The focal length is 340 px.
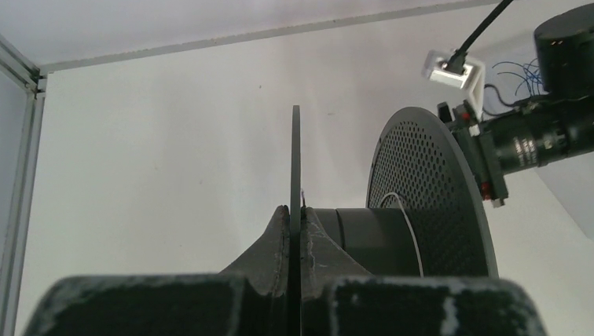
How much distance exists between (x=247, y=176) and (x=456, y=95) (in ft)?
1.178

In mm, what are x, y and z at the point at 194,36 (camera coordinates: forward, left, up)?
(606, 183, 235)

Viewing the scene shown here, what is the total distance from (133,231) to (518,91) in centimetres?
62.0

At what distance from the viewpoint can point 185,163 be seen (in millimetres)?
500

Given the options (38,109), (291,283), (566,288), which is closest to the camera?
(291,283)

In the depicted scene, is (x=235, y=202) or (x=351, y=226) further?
(x=235, y=202)

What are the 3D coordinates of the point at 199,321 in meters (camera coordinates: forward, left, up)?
(0.031, 0.009, -0.014)

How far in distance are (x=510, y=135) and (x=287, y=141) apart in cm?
29.6

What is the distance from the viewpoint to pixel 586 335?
1.299ft

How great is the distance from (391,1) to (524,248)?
1.532 ft

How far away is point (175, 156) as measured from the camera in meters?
0.505

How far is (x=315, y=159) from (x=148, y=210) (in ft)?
0.808

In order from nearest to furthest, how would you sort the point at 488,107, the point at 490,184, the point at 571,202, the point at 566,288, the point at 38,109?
the point at 490,184, the point at 566,288, the point at 571,202, the point at 488,107, the point at 38,109

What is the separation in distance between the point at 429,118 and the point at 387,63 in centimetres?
45.2

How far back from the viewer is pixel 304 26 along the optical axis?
2.034ft

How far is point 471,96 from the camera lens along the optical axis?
0.306 metres

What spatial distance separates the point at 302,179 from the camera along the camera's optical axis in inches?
19.17

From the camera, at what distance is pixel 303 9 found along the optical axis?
601mm

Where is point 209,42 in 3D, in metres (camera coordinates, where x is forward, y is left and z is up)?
(0.607, 0.157, 0.224)

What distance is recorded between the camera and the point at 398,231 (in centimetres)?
16.5

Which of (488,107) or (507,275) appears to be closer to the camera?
(507,275)

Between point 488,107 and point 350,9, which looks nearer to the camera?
point 488,107

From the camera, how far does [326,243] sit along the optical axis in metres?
0.099
